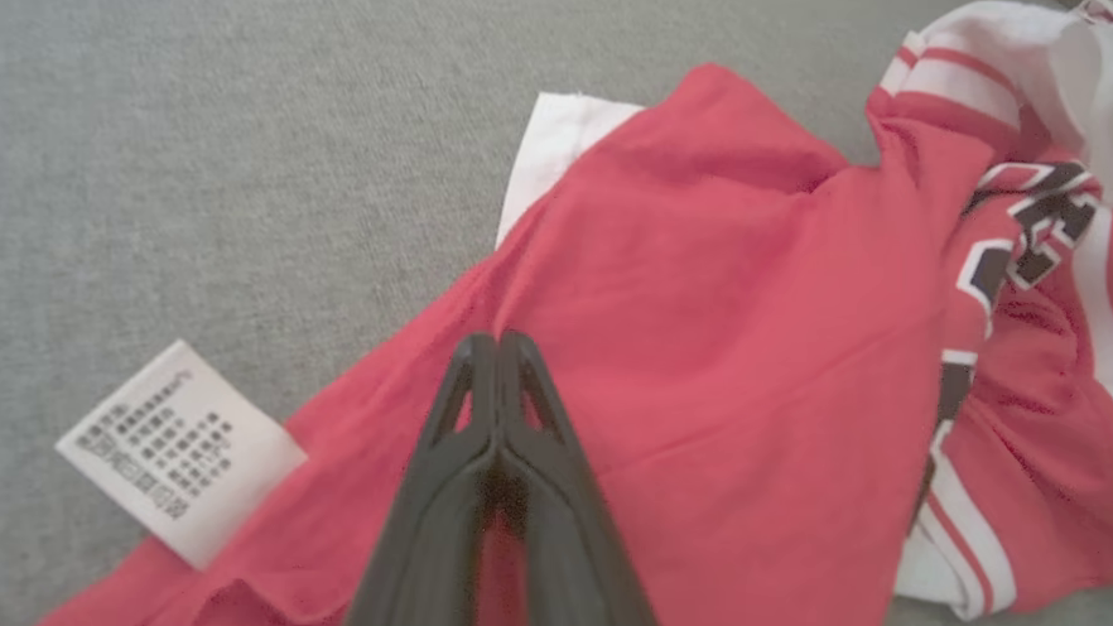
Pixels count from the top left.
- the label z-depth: 10cm
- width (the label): 3cm
